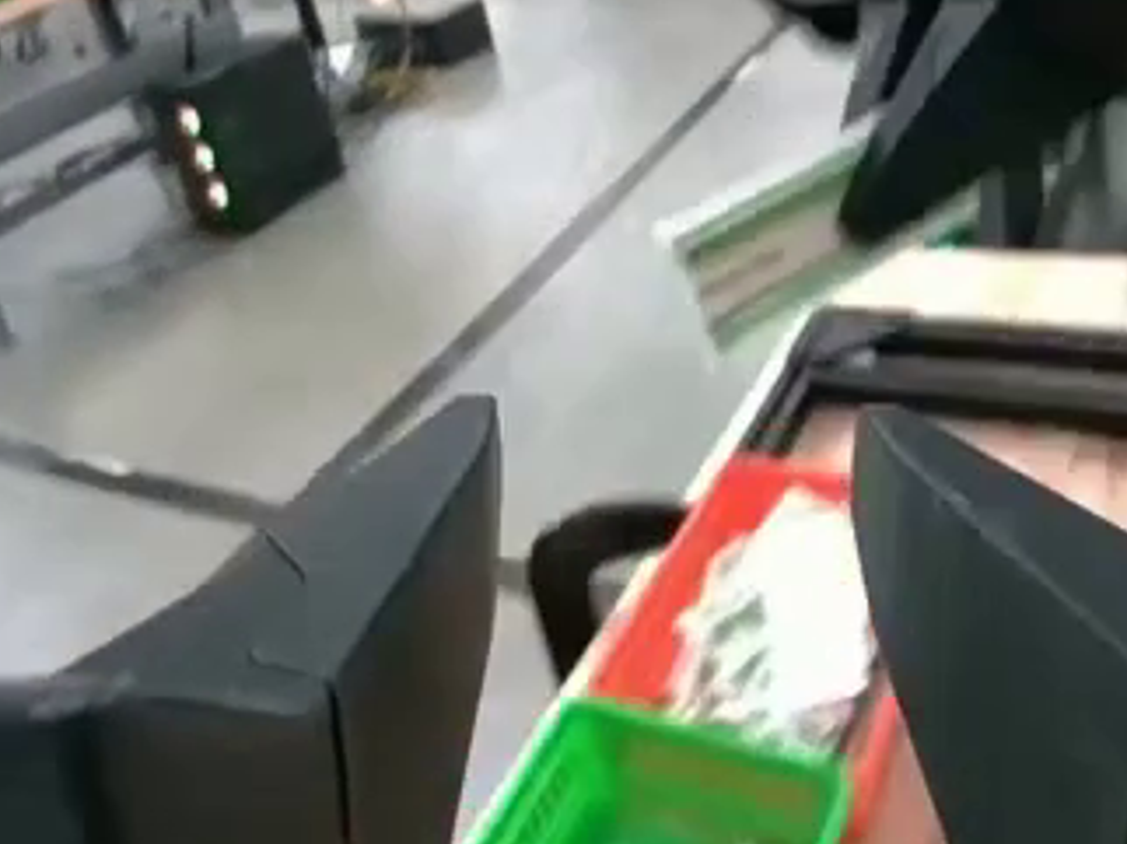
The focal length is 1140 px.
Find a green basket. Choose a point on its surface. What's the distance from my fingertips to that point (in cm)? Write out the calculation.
Where the fingertips would meet: pixel (700, 471), depth: about 11.0 cm
Green basket: pixel (645, 793), depth: about 42.1 cm
Forward = object depth - fingertip depth = 42.1 - 11.0 = 31.1 cm
Right of the fingertips: about 0.9 cm
Down from the fingertips: about 17.5 cm
Straight-line distance = sqrt(forward^2 + right^2 + down^2) = sqrt(31.1^2 + 0.9^2 + 17.5^2) = 35.7 cm
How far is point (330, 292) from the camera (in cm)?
297.4
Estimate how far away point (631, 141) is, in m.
3.44
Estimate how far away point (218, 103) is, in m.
3.30
